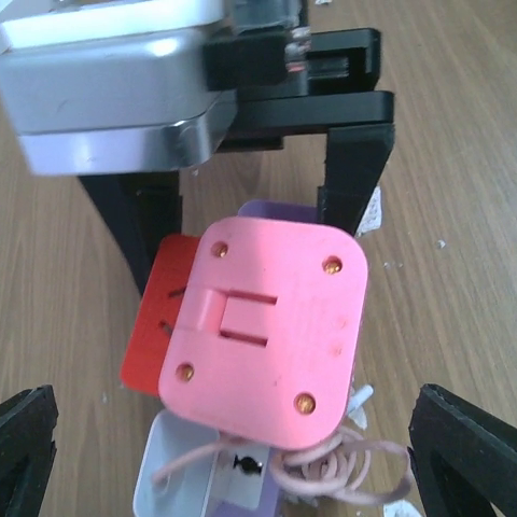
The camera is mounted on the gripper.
Measured across, the pink adaptor comes to 5.3cm.
The estimated depth of the pink adaptor from the camera is 11.7cm.
